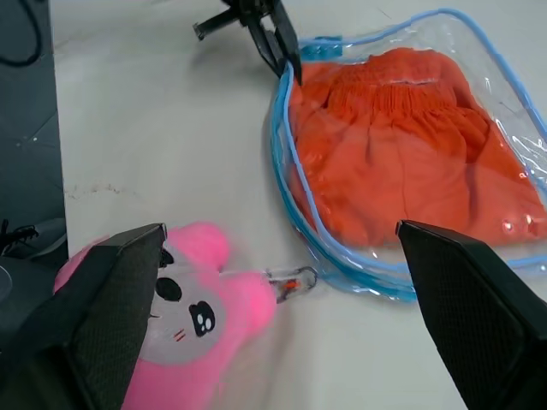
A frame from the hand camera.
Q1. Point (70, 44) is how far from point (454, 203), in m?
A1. 0.393 metres

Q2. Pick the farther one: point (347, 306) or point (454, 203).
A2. point (454, 203)

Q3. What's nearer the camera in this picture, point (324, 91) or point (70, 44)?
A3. point (324, 91)

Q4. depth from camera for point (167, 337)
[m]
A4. 0.135 metres

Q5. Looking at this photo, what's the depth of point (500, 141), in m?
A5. 0.265 metres

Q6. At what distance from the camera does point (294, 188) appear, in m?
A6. 0.231 metres

